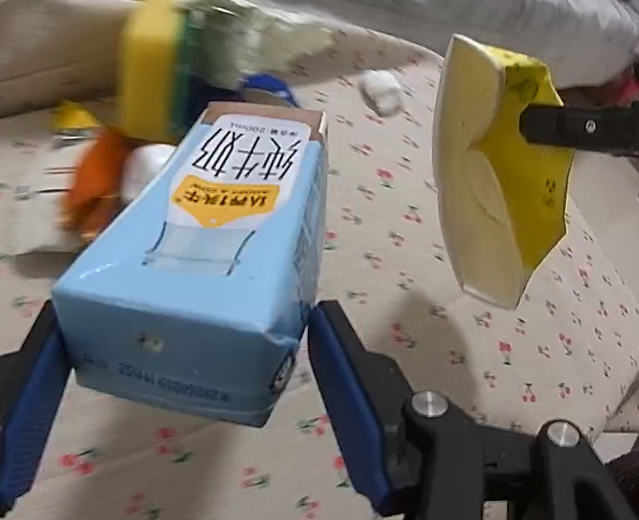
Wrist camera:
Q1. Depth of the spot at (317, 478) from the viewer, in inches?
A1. 9.1

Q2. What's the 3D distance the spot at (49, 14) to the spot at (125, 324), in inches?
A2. 8.9

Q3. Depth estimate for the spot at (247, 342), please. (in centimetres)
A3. 9.0

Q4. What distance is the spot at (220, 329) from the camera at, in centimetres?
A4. 8.9

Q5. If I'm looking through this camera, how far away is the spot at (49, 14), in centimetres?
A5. 21.8

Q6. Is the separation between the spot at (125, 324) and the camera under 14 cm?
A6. yes

